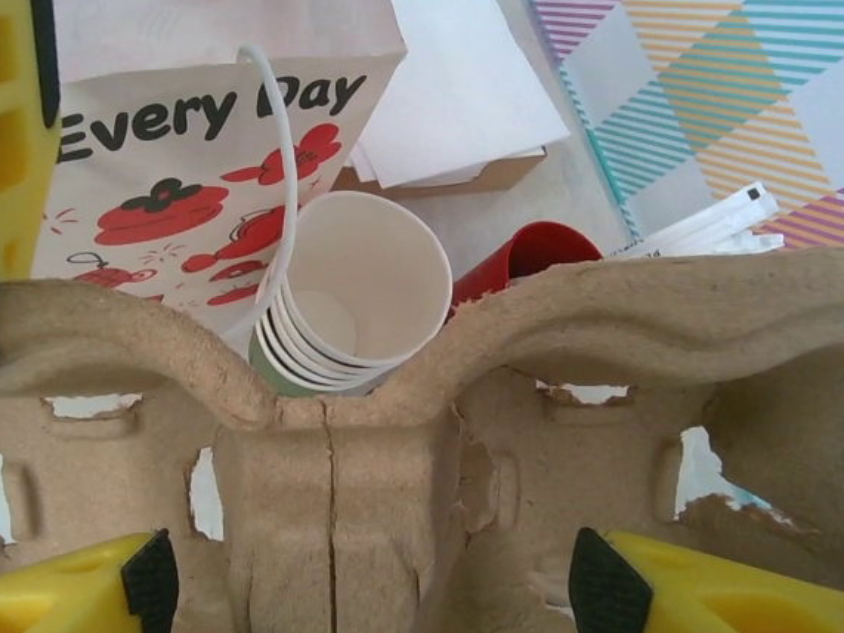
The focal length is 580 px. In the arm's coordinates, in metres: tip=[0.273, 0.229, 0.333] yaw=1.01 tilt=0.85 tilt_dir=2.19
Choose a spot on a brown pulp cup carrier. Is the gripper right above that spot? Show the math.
Brown pulp cup carrier: pixel (402, 519)
Where the gripper would land: (373, 562)
Offset right in the picture ≈ 0.001 m
Offset up in the picture ≈ 0.006 m
Picture right, in the arm's axes = (cos(yaw), sin(yaw)) = (cos(1.01), sin(1.01)) = (0.532, 0.847)
Picture up, in the arm's axes = (-sin(yaw), cos(yaw)) = (-0.847, 0.532)
Move = offset right × picture right + offset up × picture up = 0.001 × (0.532, 0.847) + 0.006 × (-0.847, 0.532) = (-0.005, 0.004) m
Target = tip + move = (0.273, 0.229) + (-0.005, 0.004) = (0.268, 0.233) m
Distance to move = √((-0.005)² + 0.004²) = 0.006 m
Lined up (within 0.02 m)? 0.006 < 0.02, so yes
